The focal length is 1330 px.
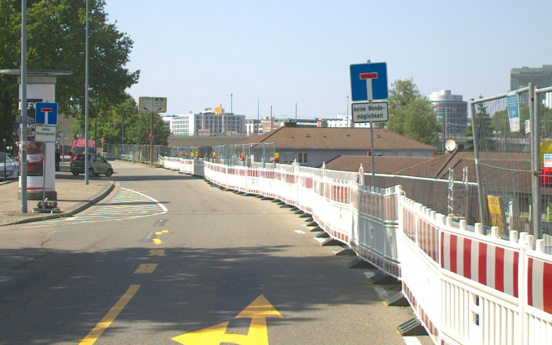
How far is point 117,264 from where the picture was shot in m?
18.9

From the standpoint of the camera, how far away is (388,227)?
1639 cm

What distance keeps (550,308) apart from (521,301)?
74cm

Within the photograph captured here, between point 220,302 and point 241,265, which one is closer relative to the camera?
point 220,302

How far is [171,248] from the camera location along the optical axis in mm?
21838

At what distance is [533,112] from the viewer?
982 centimetres

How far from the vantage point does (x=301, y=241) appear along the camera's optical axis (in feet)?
76.0

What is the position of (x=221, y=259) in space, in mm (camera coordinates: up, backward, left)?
(-1258, -19436, 802)

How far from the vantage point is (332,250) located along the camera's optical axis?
20859mm

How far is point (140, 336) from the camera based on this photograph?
37.9 ft

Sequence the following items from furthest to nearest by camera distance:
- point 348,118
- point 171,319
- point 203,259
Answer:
point 348,118 → point 203,259 → point 171,319

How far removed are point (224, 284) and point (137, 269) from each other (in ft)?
8.59

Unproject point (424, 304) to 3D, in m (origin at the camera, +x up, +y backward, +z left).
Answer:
(-1.17, -11.86, -1.33)

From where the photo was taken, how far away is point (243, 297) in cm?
1459

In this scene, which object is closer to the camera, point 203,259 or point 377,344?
point 377,344

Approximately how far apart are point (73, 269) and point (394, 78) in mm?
6134

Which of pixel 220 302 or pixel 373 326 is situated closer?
pixel 373 326

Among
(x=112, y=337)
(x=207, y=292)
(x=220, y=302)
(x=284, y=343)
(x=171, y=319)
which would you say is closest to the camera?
(x=284, y=343)

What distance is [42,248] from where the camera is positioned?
22.6 metres

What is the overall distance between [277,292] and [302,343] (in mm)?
3932

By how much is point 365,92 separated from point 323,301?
762 centimetres

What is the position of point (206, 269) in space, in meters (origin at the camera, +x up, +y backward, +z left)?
(-1.30, -17.98, 0.94)

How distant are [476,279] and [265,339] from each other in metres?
3.12
